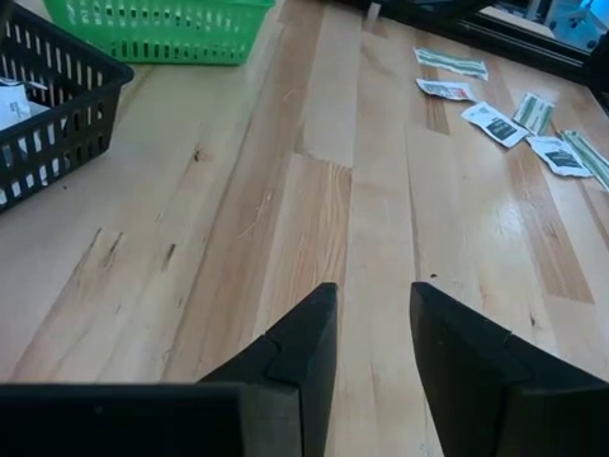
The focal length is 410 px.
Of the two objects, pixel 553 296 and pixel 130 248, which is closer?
pixel 130 248

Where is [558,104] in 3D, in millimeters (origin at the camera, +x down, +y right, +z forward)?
(-147, 303, 463)

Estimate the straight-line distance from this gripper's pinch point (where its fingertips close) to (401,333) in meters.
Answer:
0.120

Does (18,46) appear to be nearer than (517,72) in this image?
Yes

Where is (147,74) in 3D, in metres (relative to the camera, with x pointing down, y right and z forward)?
(-0.114, -0.115, 0.315)

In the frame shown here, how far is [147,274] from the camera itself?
0.209 m

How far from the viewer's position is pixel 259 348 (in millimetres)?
70

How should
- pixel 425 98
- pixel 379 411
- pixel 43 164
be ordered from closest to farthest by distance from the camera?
pixel 379 411, pixel 43 164, pixel 425 98

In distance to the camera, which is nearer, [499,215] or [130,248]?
[130,248]

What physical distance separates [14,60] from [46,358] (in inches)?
7.06

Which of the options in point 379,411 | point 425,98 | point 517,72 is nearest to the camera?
point 379,411

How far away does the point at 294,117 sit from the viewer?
32.2 centimetres

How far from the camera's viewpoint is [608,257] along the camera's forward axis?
11.84 inches

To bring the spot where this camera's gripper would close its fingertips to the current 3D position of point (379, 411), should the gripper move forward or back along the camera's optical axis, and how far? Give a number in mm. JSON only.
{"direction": "forward", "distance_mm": 79}

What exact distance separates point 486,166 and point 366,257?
167 millimetres

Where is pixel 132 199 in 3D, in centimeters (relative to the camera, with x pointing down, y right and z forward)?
(-1.6, -9.5, 23.7)

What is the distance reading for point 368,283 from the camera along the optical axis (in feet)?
0.770

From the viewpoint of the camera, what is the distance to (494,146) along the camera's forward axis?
0.366 metres

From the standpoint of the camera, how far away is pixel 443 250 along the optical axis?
0.868ft

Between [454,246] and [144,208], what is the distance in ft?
0.638

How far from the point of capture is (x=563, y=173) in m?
0.360

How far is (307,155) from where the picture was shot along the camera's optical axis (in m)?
0.297

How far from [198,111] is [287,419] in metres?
0.282

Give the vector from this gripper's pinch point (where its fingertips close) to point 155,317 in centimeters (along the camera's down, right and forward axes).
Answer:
(2.1, -8.8, 8.7)

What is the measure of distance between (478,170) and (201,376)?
269 millimetres

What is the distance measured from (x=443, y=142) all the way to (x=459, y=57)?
0.196m

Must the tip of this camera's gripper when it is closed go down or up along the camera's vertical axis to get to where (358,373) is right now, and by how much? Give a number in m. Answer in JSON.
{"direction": "down", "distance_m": 0.051}
